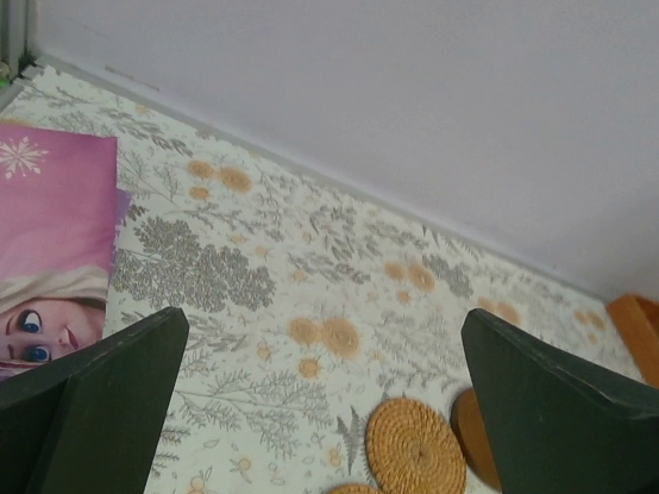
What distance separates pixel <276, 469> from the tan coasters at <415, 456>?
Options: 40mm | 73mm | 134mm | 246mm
134mm
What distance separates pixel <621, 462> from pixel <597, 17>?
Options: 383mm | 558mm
558mm
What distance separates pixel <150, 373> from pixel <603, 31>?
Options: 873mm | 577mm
577mm
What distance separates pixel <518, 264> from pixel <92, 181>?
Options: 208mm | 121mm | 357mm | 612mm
612mm
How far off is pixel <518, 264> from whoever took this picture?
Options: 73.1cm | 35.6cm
73.1cm
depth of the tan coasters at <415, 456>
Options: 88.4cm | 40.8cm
40.8cm
